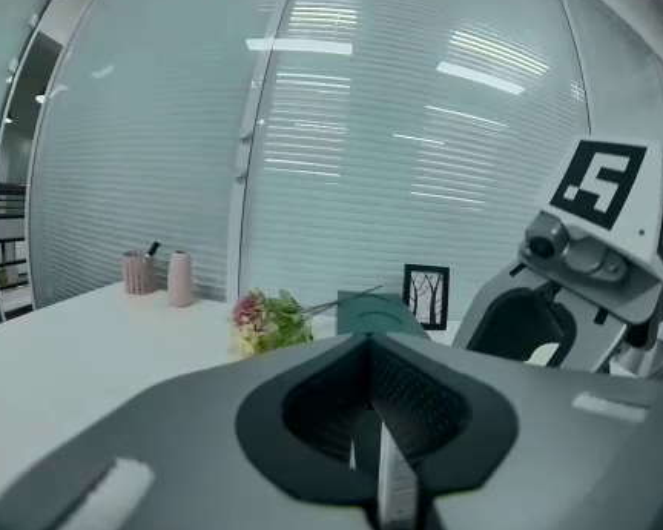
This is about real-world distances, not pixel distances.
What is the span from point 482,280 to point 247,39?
3.171ft

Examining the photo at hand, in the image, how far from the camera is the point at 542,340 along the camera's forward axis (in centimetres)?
14.6

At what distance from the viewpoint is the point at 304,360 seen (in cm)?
8.6

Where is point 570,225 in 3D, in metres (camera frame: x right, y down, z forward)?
(0.140, -0.018, 0.092)

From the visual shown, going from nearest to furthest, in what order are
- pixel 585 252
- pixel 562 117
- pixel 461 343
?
pixel 585 252
pixel 461 343
pixel 562 117

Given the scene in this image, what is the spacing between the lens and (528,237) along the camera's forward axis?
0.118 metres

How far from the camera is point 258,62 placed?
1.513 feet

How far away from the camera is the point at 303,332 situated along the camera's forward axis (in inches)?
16.31

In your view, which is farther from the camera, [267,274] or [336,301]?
[267,274]

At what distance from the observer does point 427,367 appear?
2.84 inches

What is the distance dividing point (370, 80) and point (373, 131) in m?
0.146

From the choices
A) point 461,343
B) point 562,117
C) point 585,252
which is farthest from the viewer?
point 562,117

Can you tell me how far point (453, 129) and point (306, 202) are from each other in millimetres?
441

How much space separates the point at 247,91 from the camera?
0.489m

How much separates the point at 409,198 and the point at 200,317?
56.8 centimetres

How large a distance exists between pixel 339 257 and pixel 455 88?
0.572 metres

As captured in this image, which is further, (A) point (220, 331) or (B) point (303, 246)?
(B) point (303, 246)

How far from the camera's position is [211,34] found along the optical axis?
451 mm

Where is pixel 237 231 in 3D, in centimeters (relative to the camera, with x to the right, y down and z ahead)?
(-23.3, -7.8, 55.7)

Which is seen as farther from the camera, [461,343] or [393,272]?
[393,272]

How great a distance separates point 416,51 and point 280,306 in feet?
2.427

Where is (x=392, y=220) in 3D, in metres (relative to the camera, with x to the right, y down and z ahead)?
(0.151, -0.111, 0.556)

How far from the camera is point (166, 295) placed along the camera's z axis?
576 millimetres
